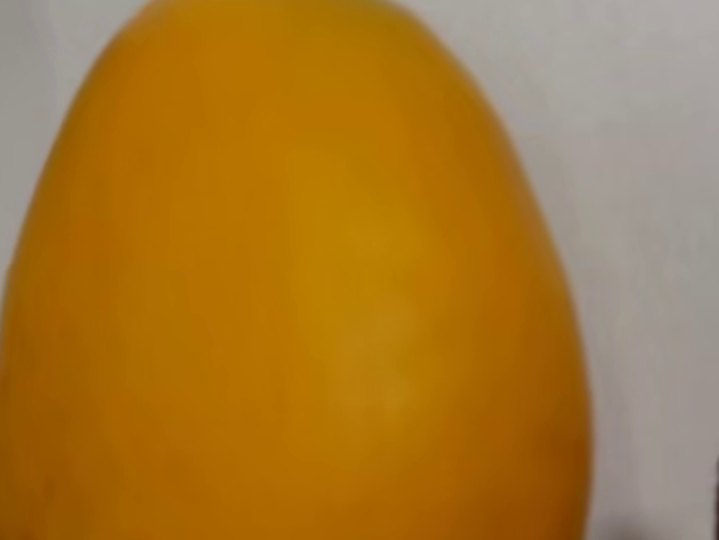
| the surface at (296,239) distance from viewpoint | 0.098 m. |
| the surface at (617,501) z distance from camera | 0.158 m. |
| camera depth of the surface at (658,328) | 0.158 m. |
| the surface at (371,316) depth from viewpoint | 0.096 m. |
